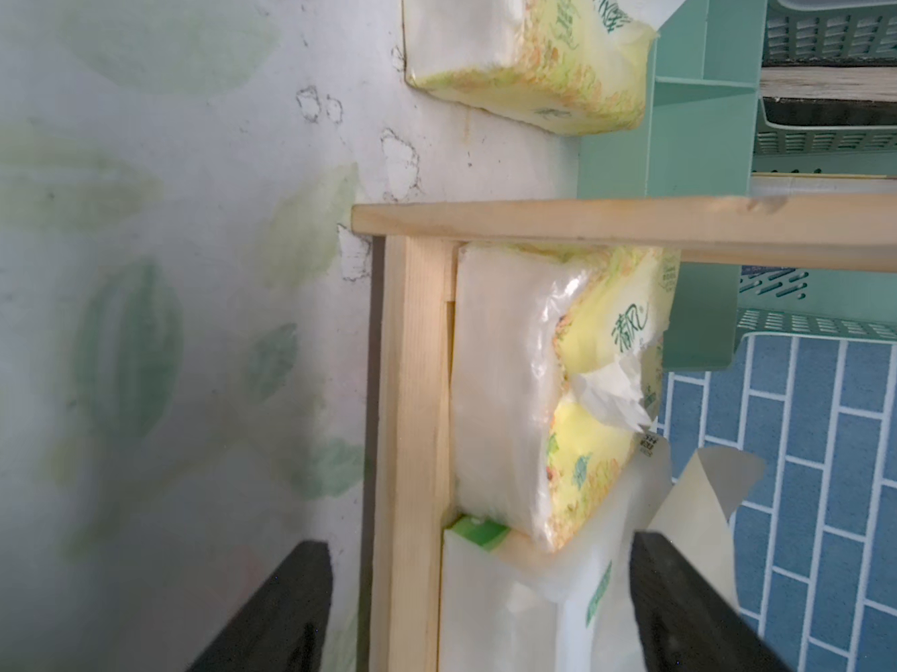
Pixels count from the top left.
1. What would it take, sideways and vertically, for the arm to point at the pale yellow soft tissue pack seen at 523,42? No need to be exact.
1cm right / 9cm up
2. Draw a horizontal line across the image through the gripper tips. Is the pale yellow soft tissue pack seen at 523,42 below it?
no
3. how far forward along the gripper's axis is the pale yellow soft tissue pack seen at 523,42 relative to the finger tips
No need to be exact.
about 9cm
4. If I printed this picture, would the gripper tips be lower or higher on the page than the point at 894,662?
higher
